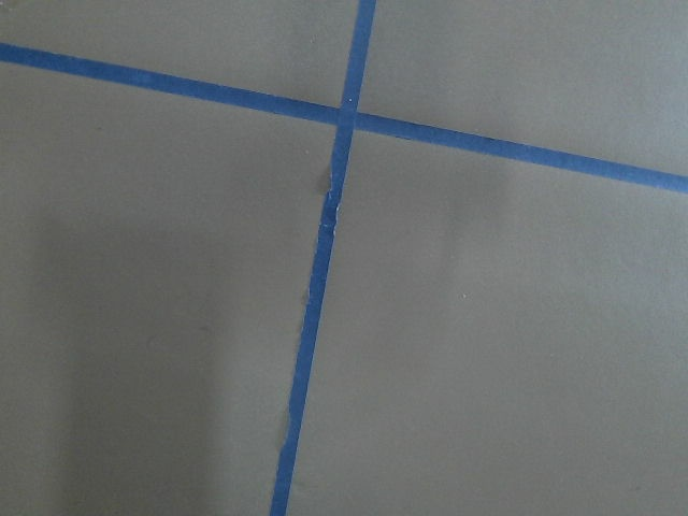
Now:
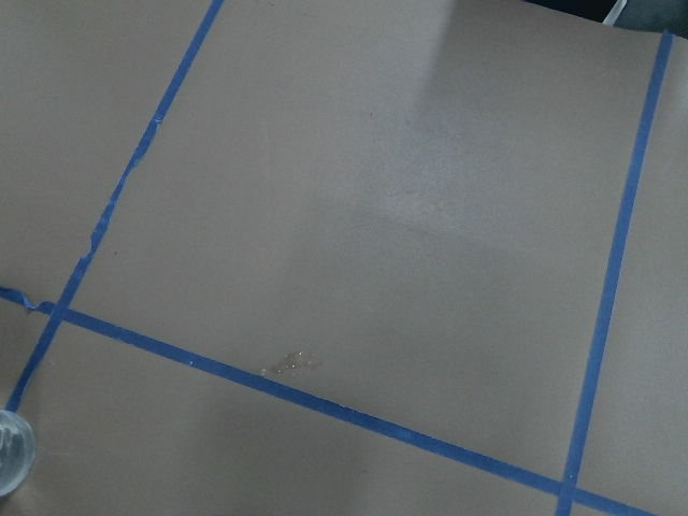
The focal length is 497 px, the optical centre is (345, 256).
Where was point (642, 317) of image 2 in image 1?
out of view
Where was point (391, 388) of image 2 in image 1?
[119, 25]
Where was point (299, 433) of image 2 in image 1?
[7, 97]
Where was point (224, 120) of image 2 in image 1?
out of view
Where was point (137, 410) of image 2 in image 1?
out of view
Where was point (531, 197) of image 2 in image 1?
out of view
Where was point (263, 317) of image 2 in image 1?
out of view
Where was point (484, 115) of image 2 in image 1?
out of view
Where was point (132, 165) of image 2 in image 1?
out of view
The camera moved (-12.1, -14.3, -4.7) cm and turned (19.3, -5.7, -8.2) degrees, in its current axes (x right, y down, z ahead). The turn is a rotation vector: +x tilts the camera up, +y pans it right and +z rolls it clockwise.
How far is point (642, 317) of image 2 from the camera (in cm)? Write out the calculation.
In image 1: out of view, so can't triangulate
Estimated depth ≈ 38.6 cm
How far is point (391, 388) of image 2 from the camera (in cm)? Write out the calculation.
In image 1: (119, 25)
Lens distortion: small
Corrected for the turn = (119, 25) rotated by (-19.3, 5.7, 8.2) degrees = (214, 189)
Disparity in y = 189 − 388 = -199 px
Pixels from centre = 189 − 256 = -67 px
Depth = (focal length × move down − pixels from centre × move ahead) ÷ disparity = (497 × (-14.3) − (-67) × (-4.7)) ÷ (-199) = (-7107.1 − 314.9) ÷ (-199) = -7422 ÷ (-199) = 37.3 cm
